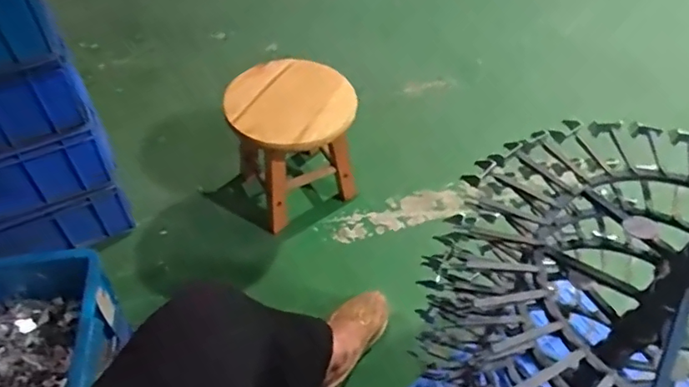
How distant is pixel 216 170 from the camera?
1.570 meters

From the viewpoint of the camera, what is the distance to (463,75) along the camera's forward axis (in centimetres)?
141.9

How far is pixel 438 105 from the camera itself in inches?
57.04

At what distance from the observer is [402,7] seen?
1295 millimetres

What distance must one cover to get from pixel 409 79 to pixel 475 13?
21.9 cm

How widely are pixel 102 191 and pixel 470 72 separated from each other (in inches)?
36.55

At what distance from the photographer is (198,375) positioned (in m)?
0.555

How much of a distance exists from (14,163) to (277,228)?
468mm

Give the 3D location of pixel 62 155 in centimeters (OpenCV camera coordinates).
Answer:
(-49.0, -6.6, 95.6)

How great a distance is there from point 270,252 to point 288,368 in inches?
21.63

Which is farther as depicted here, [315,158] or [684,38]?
[684,38]

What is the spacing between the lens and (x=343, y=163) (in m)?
1.084

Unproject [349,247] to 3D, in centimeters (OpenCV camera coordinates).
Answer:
(0.9, 11.0, 112.3)

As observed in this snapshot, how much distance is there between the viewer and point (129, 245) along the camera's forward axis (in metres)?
1.106

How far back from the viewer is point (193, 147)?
4.841 ft

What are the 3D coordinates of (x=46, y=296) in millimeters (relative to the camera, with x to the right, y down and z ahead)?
(-425, 147, 784)

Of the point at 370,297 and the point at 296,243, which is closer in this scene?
the point at 370,297

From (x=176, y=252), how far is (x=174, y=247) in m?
0.011

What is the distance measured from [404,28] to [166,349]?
1014mm

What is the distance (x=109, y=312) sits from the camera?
0.771 metres

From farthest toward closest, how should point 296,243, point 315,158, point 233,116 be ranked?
point 315,158, point 296,243, point 233,116

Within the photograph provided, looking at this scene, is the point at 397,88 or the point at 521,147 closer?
the point at 521,147

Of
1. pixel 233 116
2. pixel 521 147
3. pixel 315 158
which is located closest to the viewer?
pixel 521 147
